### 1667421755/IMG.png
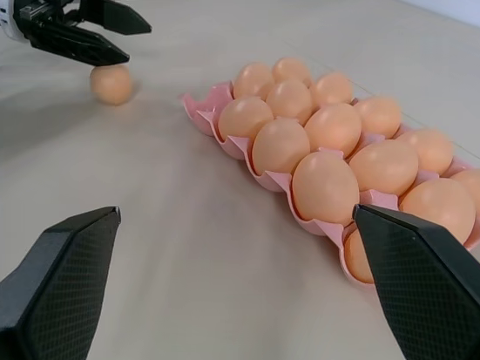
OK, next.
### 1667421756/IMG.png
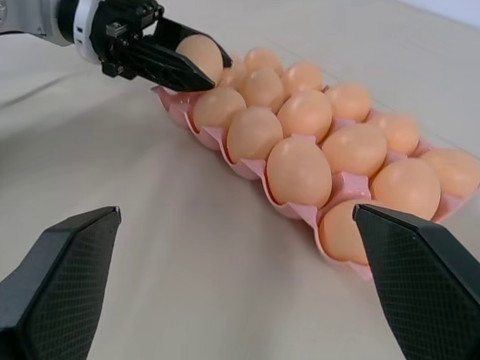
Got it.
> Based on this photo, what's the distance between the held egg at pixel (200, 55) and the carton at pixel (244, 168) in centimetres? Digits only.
9.6
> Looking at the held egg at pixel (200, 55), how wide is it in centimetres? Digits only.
3.7
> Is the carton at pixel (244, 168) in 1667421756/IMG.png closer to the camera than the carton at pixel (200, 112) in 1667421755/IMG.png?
Yes.
